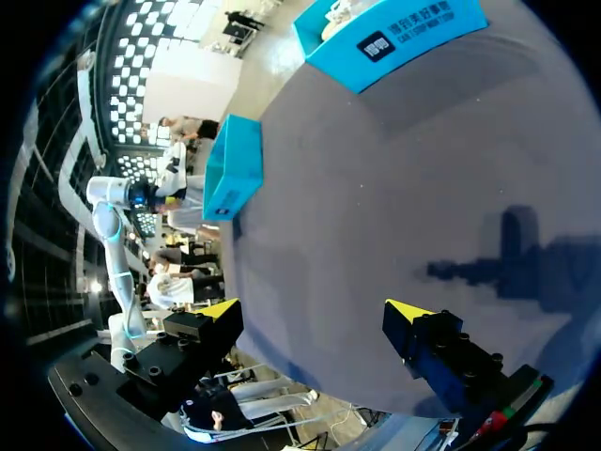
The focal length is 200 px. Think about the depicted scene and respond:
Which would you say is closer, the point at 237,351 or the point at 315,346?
the point at 315,346

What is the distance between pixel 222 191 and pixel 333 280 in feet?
1.599

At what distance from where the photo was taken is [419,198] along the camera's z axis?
25.7 centimetres

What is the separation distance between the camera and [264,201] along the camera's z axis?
2.023 feet

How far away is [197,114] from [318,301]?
6293 millimetres

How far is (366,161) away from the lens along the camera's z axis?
329mm

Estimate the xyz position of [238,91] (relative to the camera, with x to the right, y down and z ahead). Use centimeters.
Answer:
(-195.7, -365.3, 396.2)

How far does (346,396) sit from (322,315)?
21.3 cm

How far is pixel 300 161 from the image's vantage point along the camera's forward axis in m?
0.477

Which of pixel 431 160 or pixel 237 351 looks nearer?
pixel 431 160

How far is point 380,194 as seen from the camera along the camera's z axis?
0.307 m

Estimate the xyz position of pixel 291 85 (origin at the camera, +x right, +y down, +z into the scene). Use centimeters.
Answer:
(-7.5, -49.7, 53.7)

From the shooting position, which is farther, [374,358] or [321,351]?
[321,351]

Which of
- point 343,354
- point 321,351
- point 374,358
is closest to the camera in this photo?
point 374,358

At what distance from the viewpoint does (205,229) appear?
4.698 feet

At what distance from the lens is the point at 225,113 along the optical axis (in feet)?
15.083

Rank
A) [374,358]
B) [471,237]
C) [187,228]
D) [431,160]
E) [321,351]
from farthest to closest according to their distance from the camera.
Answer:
[187,228], [321,351], [374,358], [431,160], [471,237]

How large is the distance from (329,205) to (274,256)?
0.813 ft

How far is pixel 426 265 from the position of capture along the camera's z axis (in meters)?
0.246

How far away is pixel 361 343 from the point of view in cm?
32.0

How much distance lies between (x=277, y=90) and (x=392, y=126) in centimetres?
285.8

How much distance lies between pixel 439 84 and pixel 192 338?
411 millimetres

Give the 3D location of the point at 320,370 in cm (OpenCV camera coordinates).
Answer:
(1.7, 34.2, 39.6)
